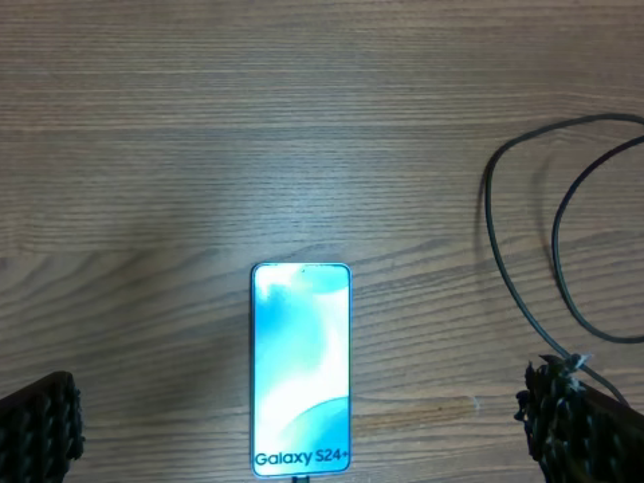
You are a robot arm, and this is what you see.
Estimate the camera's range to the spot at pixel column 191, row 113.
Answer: about 324 millimeters
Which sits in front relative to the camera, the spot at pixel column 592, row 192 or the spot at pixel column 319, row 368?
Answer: the spot at pixel column 319, row 368
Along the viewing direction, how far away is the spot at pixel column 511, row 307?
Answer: about 377 millimeters
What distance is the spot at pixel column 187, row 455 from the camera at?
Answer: about 313 millimeters
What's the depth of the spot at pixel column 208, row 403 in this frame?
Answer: about 318 millimeters
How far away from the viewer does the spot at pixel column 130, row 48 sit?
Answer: about 316 millimeters
